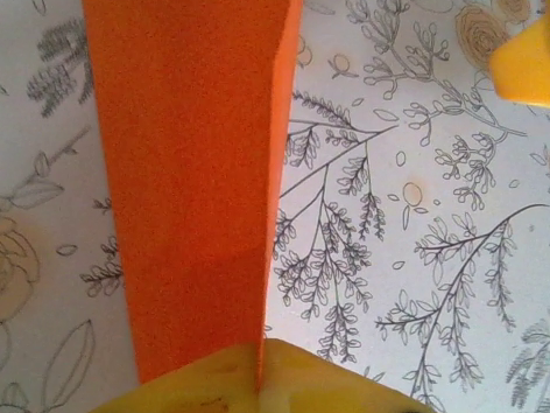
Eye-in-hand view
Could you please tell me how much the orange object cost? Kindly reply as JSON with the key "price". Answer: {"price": "cannot tell from the photo"}
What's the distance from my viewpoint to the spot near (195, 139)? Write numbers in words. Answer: Five inches
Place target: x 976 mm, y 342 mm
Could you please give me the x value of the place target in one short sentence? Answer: The x value of the place target is 976 mm.
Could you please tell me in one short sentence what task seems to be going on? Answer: A gripper seems to be grasping or about to grasp an object.
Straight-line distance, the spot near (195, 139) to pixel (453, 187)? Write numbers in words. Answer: Four inches
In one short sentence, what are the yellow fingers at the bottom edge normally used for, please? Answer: They are normally used for gripping and holding objects.
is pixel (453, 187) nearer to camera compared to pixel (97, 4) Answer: No
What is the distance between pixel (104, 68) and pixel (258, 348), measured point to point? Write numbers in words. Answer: Three inches
